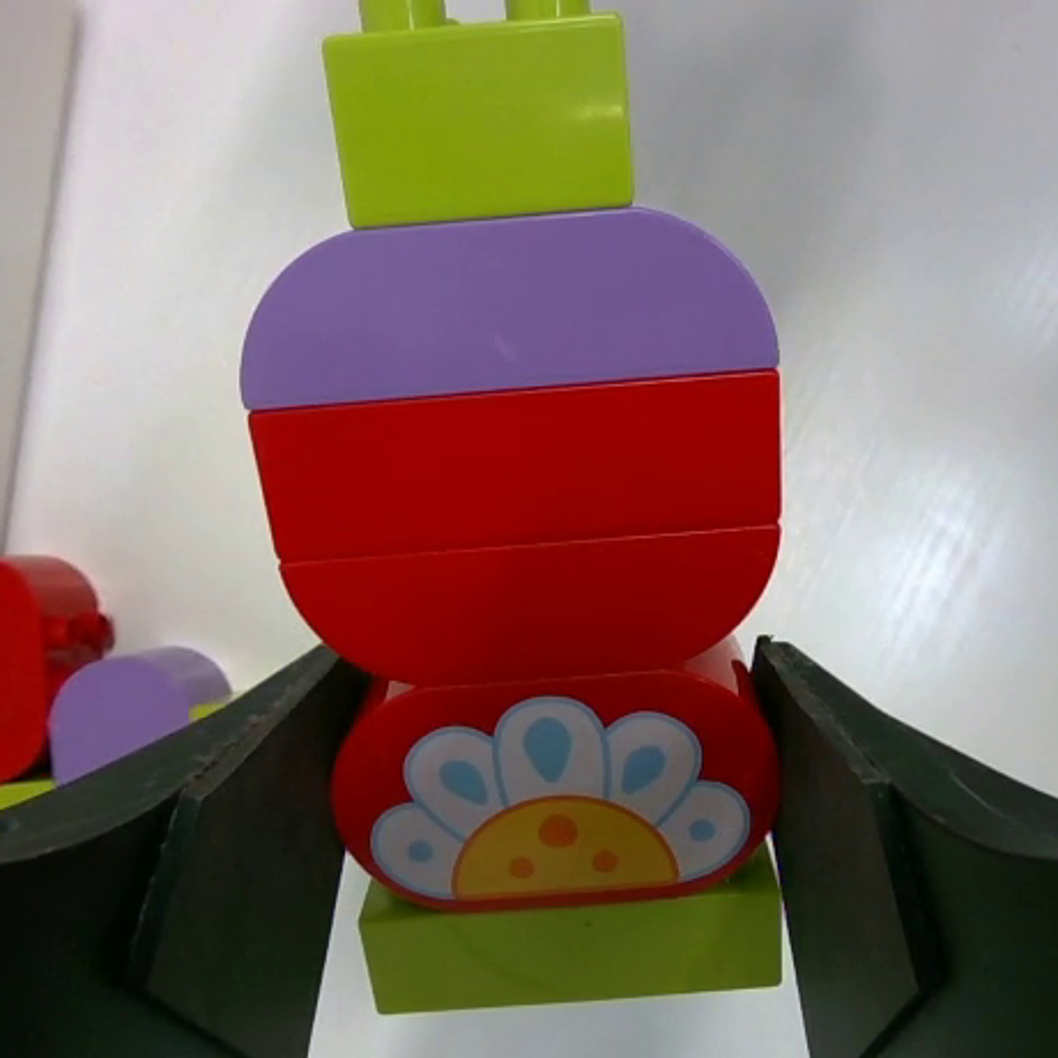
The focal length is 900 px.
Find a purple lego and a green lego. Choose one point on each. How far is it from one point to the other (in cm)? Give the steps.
Purple lego: pixel (589, 297), depth: about 10.4 cm
Green lego: pixel (479, 120), depth: about 10.0 cm
Gap across the image: about 2.3 cm
Depth gap = 10.4 - 10.0 = 0.4 cm
Total distance = sqrt(gap across the image^2 + depth gap^2) = sqrt(2.3^2 + 0.4^2) = 2.3 cm
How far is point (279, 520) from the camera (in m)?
0.110
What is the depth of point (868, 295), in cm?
28.0
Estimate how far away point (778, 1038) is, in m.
0.275
